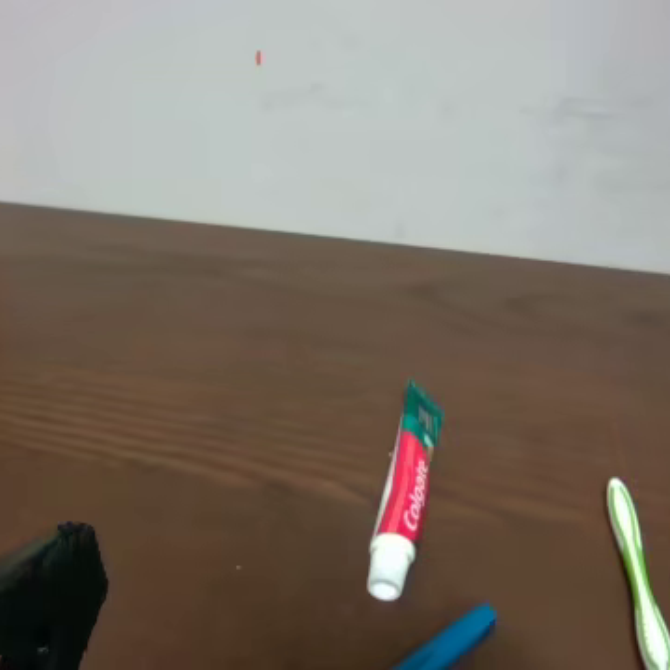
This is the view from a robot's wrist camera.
What width must the gripper clear to close on the toothpaste? Answer in meters. -> 0.02
Please tell me whether the toothpaste or the razor is farther from the camera. -> toothpaste
